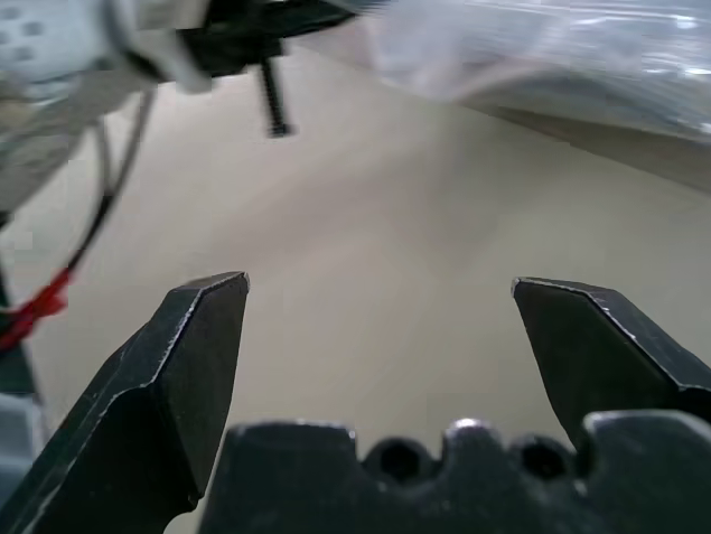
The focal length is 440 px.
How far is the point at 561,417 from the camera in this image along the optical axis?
0.09 metres

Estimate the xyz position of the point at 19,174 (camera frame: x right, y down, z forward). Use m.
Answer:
(-0.167, -0.046, 0.216)

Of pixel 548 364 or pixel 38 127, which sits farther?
pixel 38 127

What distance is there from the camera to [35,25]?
186 millimetres

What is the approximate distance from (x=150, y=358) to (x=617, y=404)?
0.07 m

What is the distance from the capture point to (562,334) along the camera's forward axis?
8.3cm

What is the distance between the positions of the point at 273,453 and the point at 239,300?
0.168 feet

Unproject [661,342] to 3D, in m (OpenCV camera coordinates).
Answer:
(0.045, 0.011, 0.065)

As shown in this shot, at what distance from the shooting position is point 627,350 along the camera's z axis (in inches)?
2.60

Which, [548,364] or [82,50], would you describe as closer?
[548,364]

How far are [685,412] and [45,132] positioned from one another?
25.7 cm

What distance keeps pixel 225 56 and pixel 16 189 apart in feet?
0.42

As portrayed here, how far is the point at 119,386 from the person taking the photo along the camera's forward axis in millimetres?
57

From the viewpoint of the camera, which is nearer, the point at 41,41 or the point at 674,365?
the point at 674,365

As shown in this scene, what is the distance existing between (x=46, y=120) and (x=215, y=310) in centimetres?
19.0

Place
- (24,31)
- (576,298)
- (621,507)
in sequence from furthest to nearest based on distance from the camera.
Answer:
(24,31)
(576,298)
(621,507)

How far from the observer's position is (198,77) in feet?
0.71

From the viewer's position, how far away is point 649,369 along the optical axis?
62 millimetres

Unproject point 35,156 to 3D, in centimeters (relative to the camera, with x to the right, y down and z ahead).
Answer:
(-15.7, -5.4, 21.4)

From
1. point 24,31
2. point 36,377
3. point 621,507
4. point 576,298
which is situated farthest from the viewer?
point 36,377

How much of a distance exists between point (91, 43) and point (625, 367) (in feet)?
0.77

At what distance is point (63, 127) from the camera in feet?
0.70

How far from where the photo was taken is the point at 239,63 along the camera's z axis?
0.22 m
